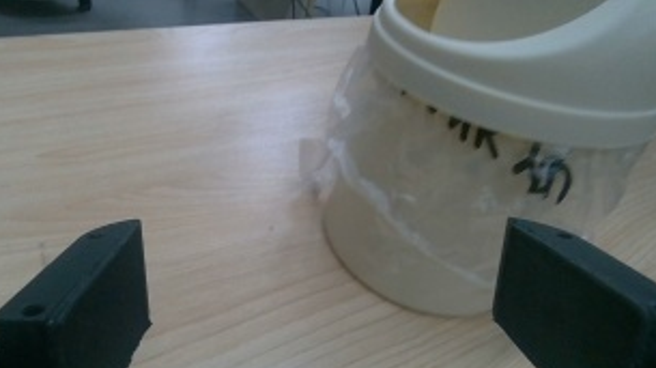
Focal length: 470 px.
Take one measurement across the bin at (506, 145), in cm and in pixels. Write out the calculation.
Actual size ≈ 12.8 cm
Edges: (368, 38), (625, 182)
Apparent size = sqrt((625 - 368)^2 + (182 - 38)^2) = 295 px
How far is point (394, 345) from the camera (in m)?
0.247
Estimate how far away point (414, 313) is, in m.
0.264
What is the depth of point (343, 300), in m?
0.263
